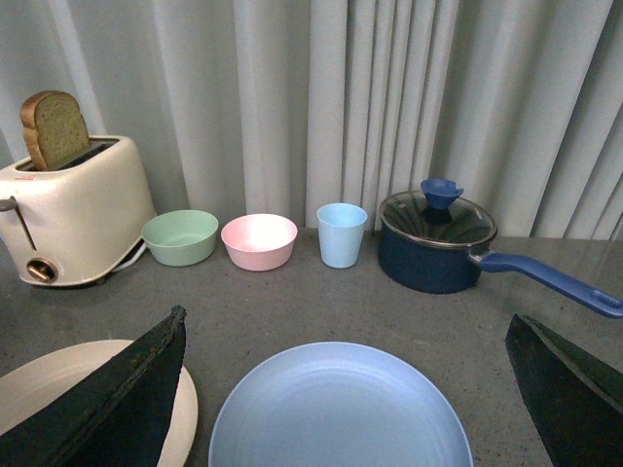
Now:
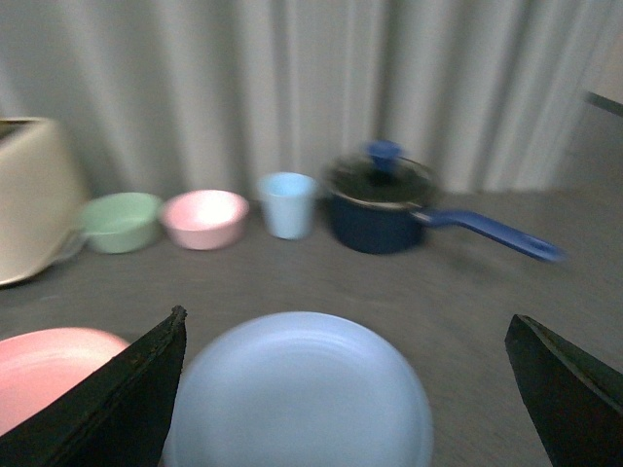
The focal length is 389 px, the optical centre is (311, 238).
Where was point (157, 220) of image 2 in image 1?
[214, 238]
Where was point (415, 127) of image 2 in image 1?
[474, 168]
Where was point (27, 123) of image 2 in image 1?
[110, 140]
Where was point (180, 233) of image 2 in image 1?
[235, 252]
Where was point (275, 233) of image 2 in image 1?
[325, 262]
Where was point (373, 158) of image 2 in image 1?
[429, 195]
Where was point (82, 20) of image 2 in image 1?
[171, 55]
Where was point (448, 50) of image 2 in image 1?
[513, 93]
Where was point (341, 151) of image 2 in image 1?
[396, 186]
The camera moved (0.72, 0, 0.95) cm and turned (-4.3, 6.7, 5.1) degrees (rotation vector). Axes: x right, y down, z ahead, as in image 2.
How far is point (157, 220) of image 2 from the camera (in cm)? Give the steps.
In image 1: (214, 238)
Lens distortion: small
Corrected for the turn = (214, 238) rotated by (4.3, -6.7, -5.1) degrees = (163, 219)
Shift in x = 163 − 157 = 6 px, too small to triangulate
Depth by eye ≈ 60.0 cm
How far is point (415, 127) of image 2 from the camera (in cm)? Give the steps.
In image 1: (474, 168)
Lens distortion: small
Corrected for the turn = (474, 168) rotated by (4.3, -6.7, -5.1) degrees = (417, 129)
Shift in x = 417 − 415 = 2 px, too small to triangulate
Depth by eye ≈ 62.6 cm
